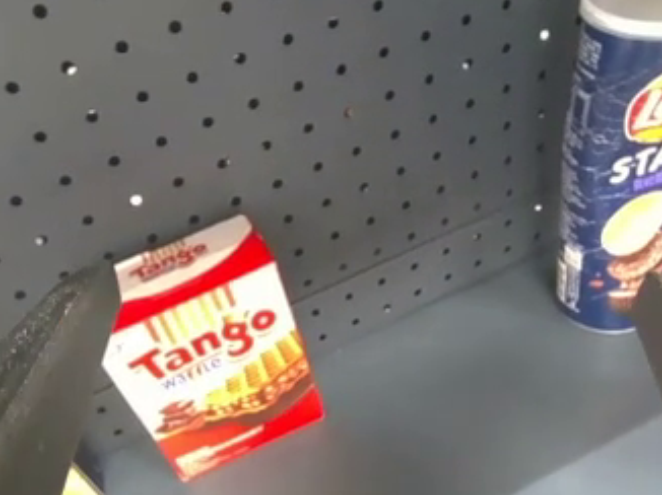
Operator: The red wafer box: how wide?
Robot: 100 millimetres.
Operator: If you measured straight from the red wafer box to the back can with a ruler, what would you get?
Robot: 250 millimetres.
